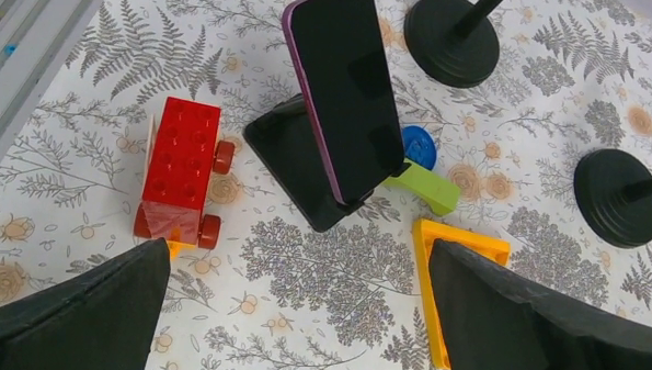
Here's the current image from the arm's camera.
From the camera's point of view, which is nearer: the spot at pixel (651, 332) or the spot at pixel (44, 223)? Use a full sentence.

Of the spot at pixel (651, 332) and the spot at pixel (44, 223), the one in front from the camera's view is the spot at pixel (651, 332).

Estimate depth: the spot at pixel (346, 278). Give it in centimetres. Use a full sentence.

The z-distance from the camera to the spot at pixel (346, 278) is 40 cm.

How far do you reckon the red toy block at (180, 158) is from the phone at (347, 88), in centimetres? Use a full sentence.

The phone at (347, 88) lies at a distance from the red toy block at (180, 158) of about 12 cm.

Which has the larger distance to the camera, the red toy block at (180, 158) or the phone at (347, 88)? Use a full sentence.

In this photo, of the red toy block at (180, 158) and the phone at (347, 88), the more distant one is the phone.

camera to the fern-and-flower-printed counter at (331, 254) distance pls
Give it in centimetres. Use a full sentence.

From where the picture was taken, the fern-and-flower-printed counter at (331, 254) is about 40 cm away.

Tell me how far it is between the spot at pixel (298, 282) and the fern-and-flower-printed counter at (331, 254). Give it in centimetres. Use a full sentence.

From the spot at pixel (298, 282) to the fern-and-flower-printed counter at (331, 254) it is 4 cm.

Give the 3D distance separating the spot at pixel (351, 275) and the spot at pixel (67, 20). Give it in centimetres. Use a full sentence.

The real-world distance between the spot at pixel (351, 275) and the spot at pixel (67, 20) is approximately 33 cm.

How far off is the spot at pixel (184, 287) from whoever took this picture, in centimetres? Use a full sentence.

The camera is separated from the spot at pixel (184, 287) by 36 cm.

